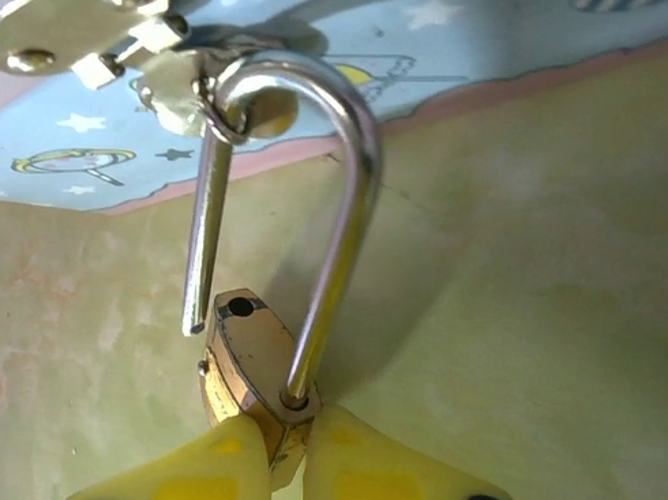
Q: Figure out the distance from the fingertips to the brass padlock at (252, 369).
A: 1.4cm
